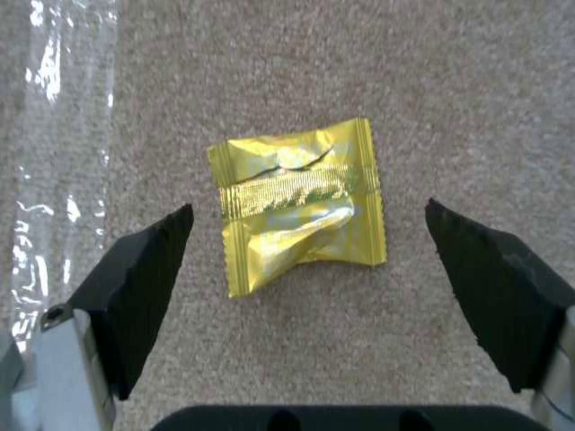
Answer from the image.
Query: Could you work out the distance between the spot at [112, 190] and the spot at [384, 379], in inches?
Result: 7.4
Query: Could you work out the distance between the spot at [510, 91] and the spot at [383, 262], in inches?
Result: 4.9
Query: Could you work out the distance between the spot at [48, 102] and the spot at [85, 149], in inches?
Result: 1.2
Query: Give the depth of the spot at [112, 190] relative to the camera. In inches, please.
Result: 6.9
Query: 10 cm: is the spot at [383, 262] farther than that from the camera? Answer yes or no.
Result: yes
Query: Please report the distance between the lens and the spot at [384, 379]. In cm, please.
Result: 17.7
